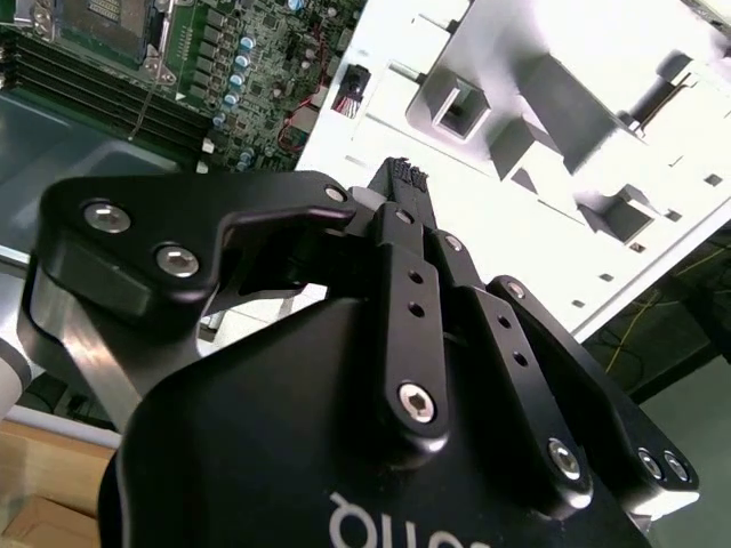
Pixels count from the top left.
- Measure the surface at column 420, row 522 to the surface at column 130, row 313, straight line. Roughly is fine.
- Just about 2 inches.
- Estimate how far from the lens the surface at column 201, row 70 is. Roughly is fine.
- 12 inches.
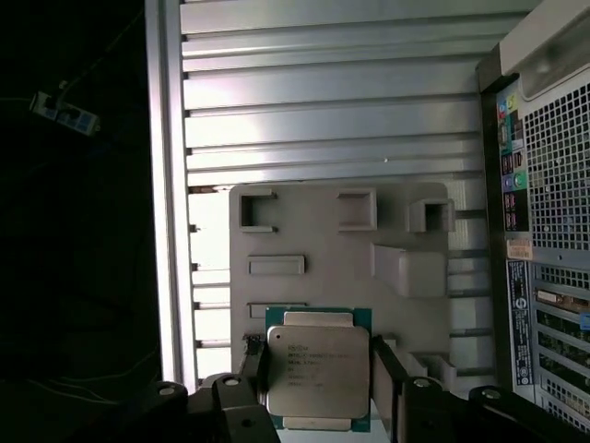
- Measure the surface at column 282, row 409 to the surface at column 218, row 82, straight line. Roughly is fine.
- Just about 13 inches.
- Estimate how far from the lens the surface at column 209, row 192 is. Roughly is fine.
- 15 inches.
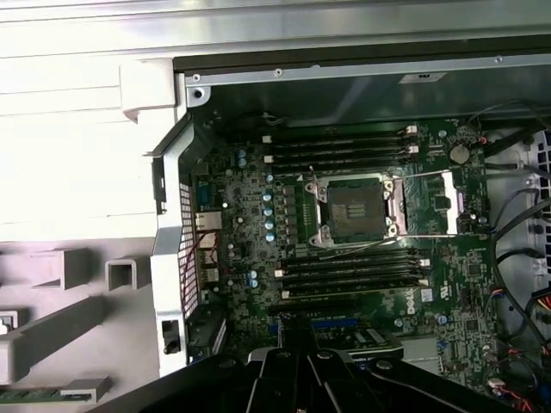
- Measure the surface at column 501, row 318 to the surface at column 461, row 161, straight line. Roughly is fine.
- Just about 7 inches.
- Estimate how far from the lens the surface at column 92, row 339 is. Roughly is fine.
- 14 inches.
